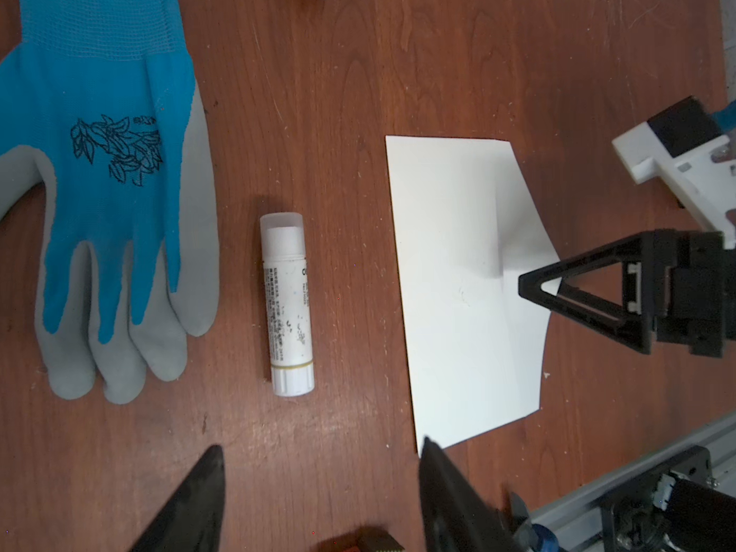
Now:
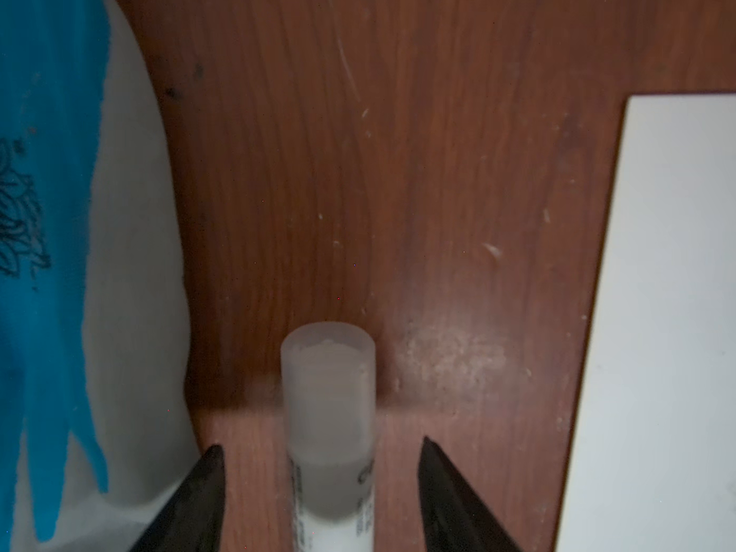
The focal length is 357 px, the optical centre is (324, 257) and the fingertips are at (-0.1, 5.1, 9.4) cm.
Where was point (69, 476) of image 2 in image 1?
[155, 282]
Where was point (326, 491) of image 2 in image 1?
[287, 279]
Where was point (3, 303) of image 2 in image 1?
[117, 194]
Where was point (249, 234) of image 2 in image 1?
[237, 175]
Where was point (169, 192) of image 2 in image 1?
[207, 148]
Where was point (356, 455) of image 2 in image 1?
[300, 263]
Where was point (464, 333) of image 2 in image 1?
[335, 223]
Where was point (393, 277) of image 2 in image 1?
[303, 198]
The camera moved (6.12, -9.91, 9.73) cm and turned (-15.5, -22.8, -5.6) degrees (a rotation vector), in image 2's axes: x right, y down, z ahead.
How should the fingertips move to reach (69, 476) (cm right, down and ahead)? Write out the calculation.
In image 1: (155, 282)
Lens distortion: small
Corrected for the turn = (155, 282) rotated by (15.5, 22.8, 5.6) degrees = (310, 177)
Disparity in y = 177 - 476 = -299 px
Pixels from centre = 177 - 257 = -80 px
Depth = (focal length * move down - pixels from centre * move ahead) / disparity = (357 * (-9.91) - (-80) * 9.73) / (-299) = (-3537.87 - (-778.4)) / (-299) = -2759.47 / (-299) = 9.2 cm
Right of the camera ~ -6.6 cm
Down from the camera ~ 5.3 cm
From the fingertips = (right, down, depth) - fingertips = (-6.6, 5.3, 9.2) - (-0.1, 5.1, 9.4) = (-6.5, 0.2, -0.2) cm
Would the fingertips close on that exact spot? no
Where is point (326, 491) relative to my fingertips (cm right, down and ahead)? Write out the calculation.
In image 1: (287, 279)
Lens distortion: small
Corrected for the turn = (287, 279) rotated by (15.5, 22.8, 5.6) degrees = (437, 182)
Disparity in y = 182 - 491 = -309 px
Pixels from centre = 182 - 257 = -75 px
Depth = (focal length * move down - pixels from centre * move ahead) / disparity = (357 * (-9.91) - (-75) * 9.73) / (-309) = (-3537.87 - (-729.75)) / (-309) = -2808.12 / (-309) = 9.1 cm
Right of the camera ~ 0.1 cm
Down from the camera ~ 5.6 cm
From the fingertips = (right, down, depth) - fingertips = (0.1, 5.6, 9.1) - (-0.1, 5.1, 9.4) = (0.2, 0.5, -0.3) cm
Would the fingertips close on that exact spot? yes
